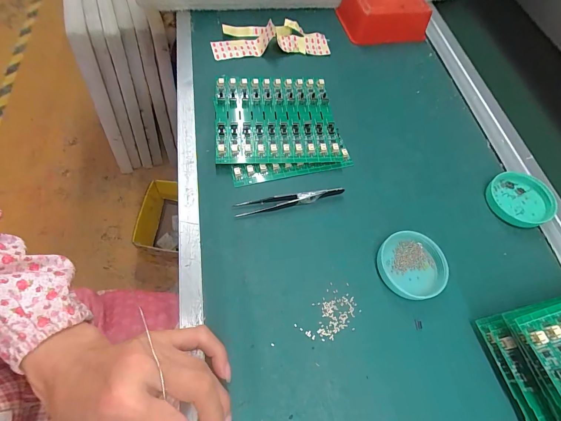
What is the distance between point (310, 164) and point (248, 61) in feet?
0.65

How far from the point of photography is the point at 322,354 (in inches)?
9.82

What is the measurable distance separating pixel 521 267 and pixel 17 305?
46.3 cm

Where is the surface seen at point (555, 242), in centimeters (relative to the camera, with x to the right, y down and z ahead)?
(30.1, 3.5, 32.4)

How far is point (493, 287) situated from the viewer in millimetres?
298

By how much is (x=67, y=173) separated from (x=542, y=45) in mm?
1443

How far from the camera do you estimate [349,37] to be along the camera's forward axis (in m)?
0.46

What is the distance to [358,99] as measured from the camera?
410 millimetres

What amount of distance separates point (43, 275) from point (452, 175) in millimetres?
435

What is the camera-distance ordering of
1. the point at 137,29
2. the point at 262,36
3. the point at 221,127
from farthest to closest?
the point at 137,29, the point at 262,36, the point at 221,127

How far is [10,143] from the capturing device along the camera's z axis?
3.899 feet

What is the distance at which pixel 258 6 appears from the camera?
47.7 cm

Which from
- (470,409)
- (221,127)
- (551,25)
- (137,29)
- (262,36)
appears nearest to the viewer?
(470,409)

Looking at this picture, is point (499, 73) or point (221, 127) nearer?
point (221, 127)

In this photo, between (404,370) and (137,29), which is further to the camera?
(137,29)

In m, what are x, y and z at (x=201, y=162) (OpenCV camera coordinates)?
(-0.087, -0.053, 0.328)

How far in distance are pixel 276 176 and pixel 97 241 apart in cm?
97.5

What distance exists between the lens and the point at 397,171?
354mm

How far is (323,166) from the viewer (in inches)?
13.32

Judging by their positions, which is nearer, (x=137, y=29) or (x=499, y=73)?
(x=499, y=73)

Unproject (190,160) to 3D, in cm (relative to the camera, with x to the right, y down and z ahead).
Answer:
(-9.8, -5.5, 32.2)

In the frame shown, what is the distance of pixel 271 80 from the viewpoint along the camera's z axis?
387 mm

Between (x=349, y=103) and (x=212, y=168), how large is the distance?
0.22 meters
